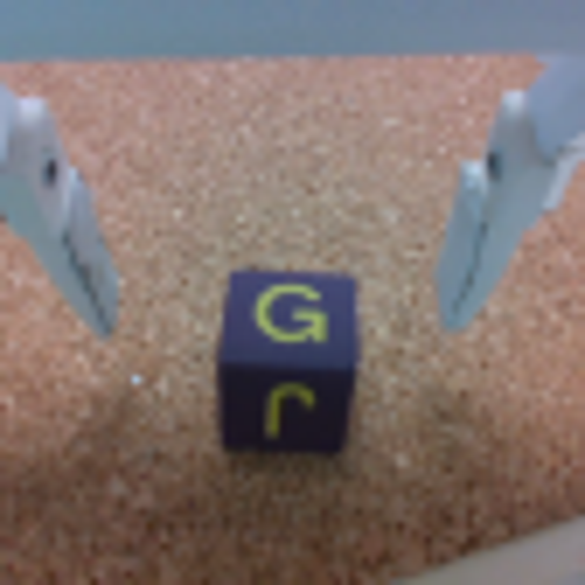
In this photo, does point 379,497 lie less than 100 mm from the point the shot was taken from? Answer yes or no.
No
Which lies at a shorter distance from the camera: point 247,546 or point 400,386? Reply in plain English.
Point 247,546 is closer.
What's the as-the-crow-flies distance from point 379,497 to point 351,309? Reply in plain English.
Best guess: 49 mm.
